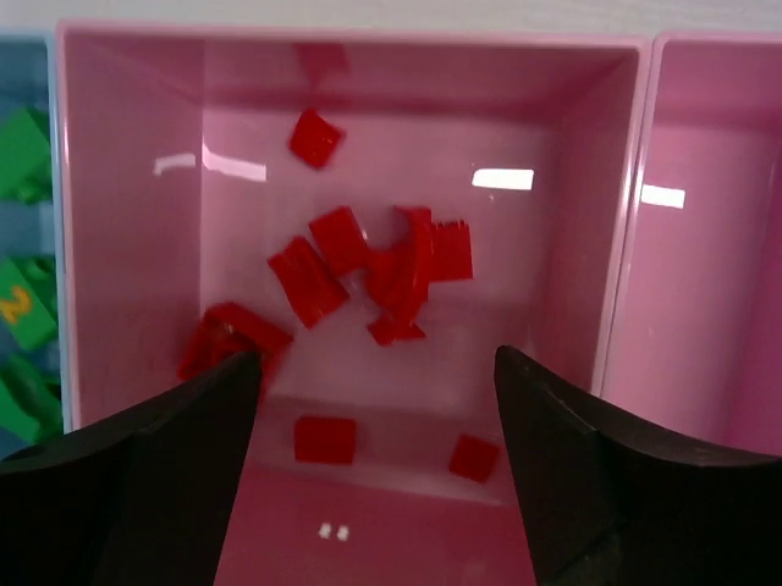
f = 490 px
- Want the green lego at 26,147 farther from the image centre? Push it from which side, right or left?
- right
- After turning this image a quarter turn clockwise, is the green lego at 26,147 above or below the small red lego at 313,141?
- above
